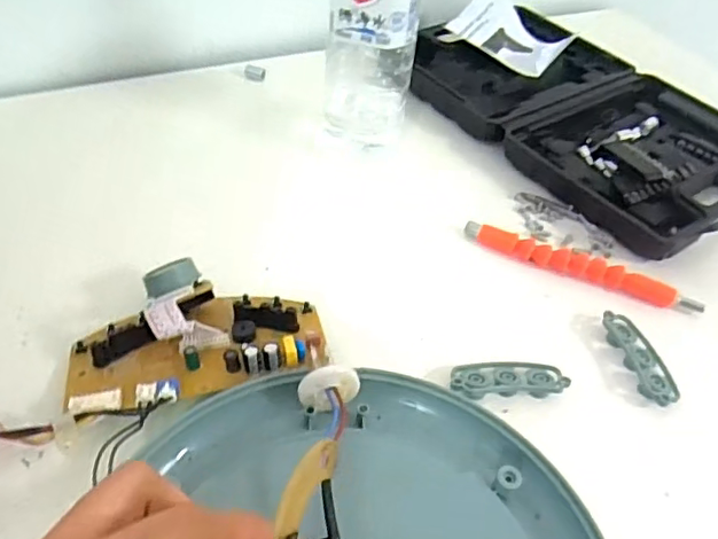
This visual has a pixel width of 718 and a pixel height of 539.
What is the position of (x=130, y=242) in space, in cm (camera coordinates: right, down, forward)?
(-15.7, -1.8, 44.7)

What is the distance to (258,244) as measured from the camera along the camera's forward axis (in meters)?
0.46

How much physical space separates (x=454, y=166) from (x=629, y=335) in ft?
0.64

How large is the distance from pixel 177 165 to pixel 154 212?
55 mm

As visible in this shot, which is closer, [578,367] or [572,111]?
[578,367]

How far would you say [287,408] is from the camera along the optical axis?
355 millimetres

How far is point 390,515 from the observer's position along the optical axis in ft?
1.02

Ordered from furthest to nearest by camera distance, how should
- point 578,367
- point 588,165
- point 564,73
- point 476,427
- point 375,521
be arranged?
point 564,73 > point 588,165 > point 578,367 > point 476,427 > point 375,521

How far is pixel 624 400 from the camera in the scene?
394 millimetres

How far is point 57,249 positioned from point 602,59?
535 millimetres

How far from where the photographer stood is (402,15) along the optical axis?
1.466ft

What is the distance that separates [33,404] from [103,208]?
0.16 m

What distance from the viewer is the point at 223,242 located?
0.46 m

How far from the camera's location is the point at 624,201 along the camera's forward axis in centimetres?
51.7

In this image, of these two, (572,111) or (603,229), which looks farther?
(572,111)

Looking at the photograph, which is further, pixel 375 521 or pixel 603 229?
pixel 603 229

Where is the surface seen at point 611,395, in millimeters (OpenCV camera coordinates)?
(154, 77, 397)

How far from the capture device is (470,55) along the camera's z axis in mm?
637

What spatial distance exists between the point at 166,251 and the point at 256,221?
67 mm

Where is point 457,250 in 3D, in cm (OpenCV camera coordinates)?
(7.1, -1.4, 47.3)

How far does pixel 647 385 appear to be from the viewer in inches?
15.37

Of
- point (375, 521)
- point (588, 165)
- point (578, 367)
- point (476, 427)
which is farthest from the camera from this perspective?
point (588, 165)

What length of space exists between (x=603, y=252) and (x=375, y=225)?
0.17m
